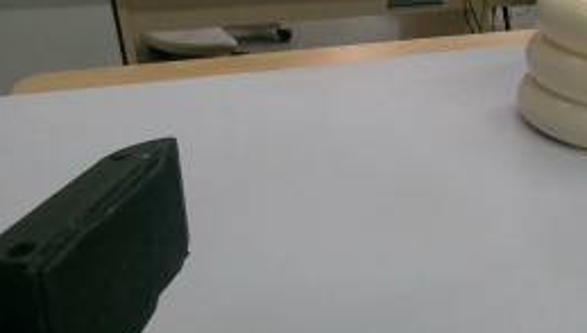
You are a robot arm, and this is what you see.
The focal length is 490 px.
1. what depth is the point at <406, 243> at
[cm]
24.8 cm.
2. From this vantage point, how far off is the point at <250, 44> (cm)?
212.5 cm.
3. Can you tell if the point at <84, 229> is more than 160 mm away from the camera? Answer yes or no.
No.
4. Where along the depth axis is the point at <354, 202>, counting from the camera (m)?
0.277 m.
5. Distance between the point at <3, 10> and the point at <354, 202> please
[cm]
127.1 cm.
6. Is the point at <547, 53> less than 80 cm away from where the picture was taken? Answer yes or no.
Yes.
